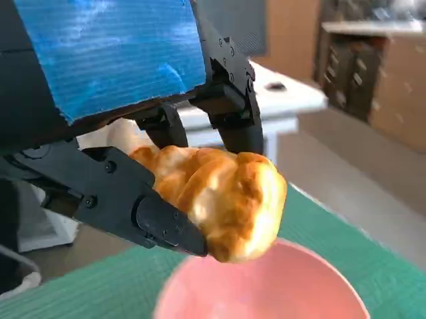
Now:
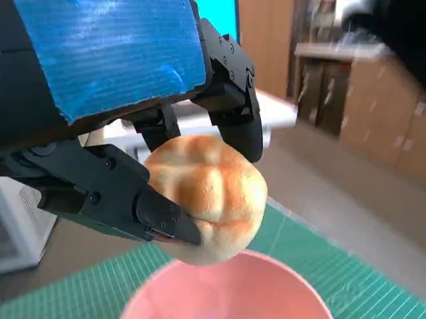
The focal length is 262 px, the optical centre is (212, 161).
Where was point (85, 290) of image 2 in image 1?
[123, 271]
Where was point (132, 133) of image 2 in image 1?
hidden
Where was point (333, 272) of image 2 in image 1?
[365, 262]
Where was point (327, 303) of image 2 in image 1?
[358, 292]
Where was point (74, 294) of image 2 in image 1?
[113, 275]
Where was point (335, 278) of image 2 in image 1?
[367, 268]
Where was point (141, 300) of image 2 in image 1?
[179, 284]
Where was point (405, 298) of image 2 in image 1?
out of view
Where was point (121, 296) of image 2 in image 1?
[156, 278]
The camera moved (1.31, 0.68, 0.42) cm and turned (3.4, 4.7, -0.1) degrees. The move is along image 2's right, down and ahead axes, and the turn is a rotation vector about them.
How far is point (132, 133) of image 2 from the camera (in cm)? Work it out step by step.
In image 1: hidden, so can't triangulate
Estimated depth: about 75.1 cm
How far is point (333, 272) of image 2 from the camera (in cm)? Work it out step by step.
In image 1: (365, 262)
Lens distortion: small
Without the rotation = (365, 262) rotated by (-3.4, -4.7, 0.1) degrees = (341, 276)
Shift in x = 341 - 333 = 8 px, too small to triangulate
Estimated depth: about 38.3 cm
